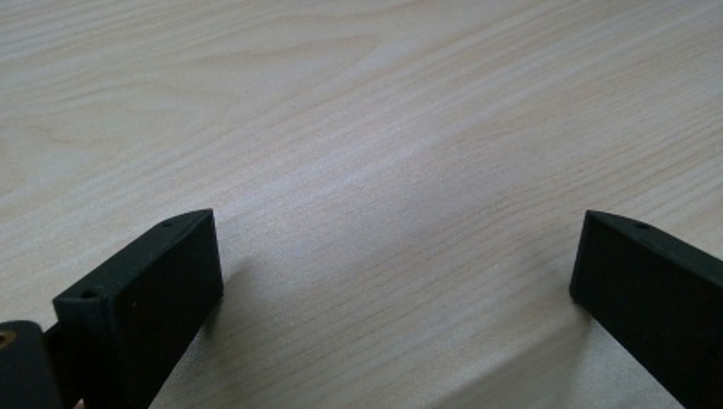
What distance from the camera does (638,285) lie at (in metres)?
0.081

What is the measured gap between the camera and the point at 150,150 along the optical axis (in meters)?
0.161

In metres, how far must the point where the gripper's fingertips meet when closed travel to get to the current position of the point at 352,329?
0.041

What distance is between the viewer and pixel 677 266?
7.1cm

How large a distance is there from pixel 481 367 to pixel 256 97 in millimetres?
147

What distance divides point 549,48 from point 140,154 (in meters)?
0.204

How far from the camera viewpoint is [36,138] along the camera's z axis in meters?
0.165

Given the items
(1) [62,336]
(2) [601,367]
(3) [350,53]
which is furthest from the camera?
(3) [350,53]

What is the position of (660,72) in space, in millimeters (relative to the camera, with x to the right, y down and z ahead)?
(149, -66, 182)

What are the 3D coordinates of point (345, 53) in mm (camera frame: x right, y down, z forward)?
(-8, -76, 186)

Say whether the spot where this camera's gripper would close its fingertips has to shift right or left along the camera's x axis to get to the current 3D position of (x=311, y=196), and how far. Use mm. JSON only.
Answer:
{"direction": "left", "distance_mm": 30}

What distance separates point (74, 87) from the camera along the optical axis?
0.584ft

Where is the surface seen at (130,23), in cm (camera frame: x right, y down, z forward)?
(-12.5, -9.8, 19.8)

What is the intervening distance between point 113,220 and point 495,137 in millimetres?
164

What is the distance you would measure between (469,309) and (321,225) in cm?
6.3

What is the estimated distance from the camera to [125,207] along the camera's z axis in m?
0.149

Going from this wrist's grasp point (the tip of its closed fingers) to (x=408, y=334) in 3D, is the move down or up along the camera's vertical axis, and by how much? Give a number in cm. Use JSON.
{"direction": "down", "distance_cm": 3.8}

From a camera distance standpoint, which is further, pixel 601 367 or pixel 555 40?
pixel 555 40

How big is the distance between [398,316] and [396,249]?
0.025 meters

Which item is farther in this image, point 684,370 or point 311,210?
point 311,210

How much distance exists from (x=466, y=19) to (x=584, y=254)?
0.493 feet

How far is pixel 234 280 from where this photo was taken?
136mm

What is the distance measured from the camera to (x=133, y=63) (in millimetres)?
184

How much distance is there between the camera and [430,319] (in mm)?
130

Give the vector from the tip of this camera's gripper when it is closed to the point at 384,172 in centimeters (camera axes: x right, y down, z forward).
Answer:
(0.0, -2.1, 4.3)

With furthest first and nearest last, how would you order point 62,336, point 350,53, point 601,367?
point 350,53
point 601,367
point 62,336

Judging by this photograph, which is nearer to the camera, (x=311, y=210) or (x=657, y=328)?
(x=657, y=328)
